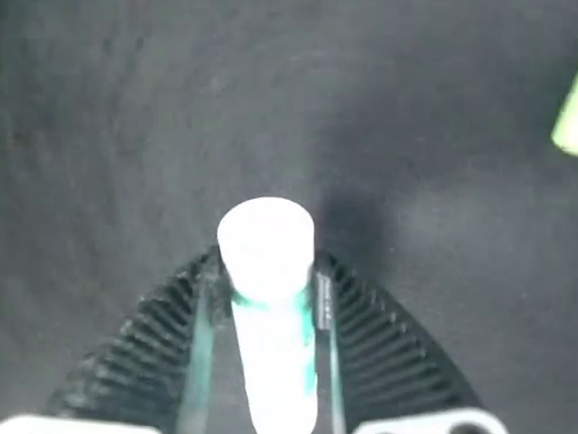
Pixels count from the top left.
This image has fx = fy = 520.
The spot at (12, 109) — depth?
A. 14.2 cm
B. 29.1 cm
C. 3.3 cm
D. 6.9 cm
A
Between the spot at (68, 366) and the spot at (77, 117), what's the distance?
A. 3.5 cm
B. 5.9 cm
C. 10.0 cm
C
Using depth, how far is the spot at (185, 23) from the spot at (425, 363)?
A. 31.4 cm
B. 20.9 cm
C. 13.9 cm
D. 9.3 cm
D
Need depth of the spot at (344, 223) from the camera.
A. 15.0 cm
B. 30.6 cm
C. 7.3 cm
A
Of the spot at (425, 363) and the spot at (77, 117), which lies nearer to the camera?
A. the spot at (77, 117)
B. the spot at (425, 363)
B
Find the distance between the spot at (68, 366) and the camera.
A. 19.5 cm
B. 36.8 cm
A
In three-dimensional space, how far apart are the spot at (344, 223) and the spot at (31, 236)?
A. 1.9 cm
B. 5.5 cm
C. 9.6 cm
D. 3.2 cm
C
